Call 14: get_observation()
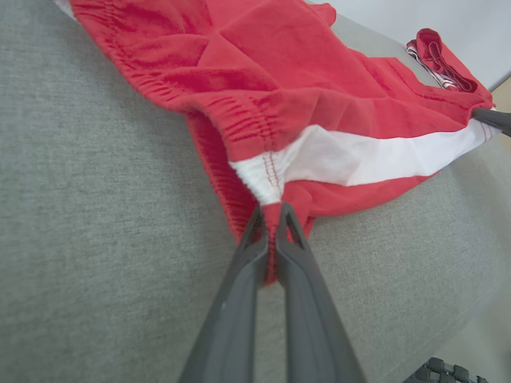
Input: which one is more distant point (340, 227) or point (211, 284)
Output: Point (340, 227)
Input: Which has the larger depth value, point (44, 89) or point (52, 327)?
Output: Point (44, 89)
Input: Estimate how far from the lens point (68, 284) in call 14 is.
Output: Approx. 3.3 in
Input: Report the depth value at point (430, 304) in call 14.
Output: Approx. 6.3 in
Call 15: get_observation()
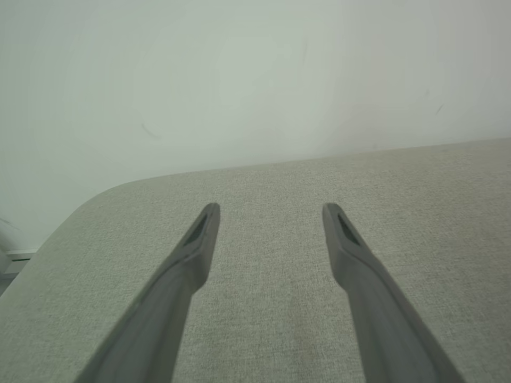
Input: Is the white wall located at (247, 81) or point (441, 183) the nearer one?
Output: Point (441, 183)
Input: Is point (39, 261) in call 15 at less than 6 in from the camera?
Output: No
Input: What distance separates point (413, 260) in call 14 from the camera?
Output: Approx. 6.7 in
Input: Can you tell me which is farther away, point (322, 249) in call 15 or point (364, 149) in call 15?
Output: Point (364, 149) in call 15
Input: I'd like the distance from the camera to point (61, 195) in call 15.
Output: Approx. 23.0 in
